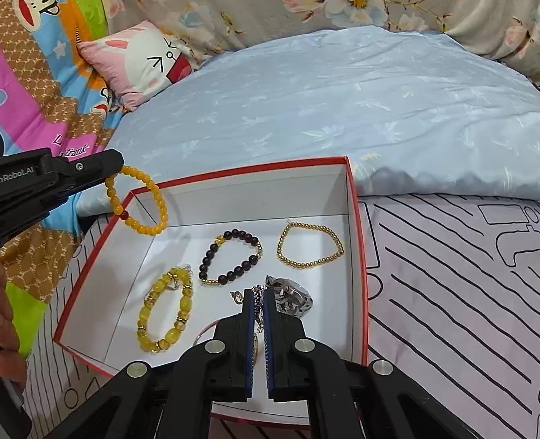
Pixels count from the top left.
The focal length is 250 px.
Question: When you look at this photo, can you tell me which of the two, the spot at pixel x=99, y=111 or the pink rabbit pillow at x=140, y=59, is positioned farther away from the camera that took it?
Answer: The pink rabbit pillow at x=140, y=59.

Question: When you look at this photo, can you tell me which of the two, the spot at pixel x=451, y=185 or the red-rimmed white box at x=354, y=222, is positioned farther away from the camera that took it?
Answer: The spot at pixel x=451, y=185.

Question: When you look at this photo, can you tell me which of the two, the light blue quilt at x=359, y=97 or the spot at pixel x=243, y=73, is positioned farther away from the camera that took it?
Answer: The spot at pixel x=243, y=73.

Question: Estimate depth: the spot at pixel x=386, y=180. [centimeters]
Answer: Approximately 21.8 centimeters.

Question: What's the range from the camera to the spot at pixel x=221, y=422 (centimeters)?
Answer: Approximately 13.0 centimeters.

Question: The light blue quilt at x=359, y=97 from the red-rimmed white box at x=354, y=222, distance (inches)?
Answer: Approximately 10.9 inches.

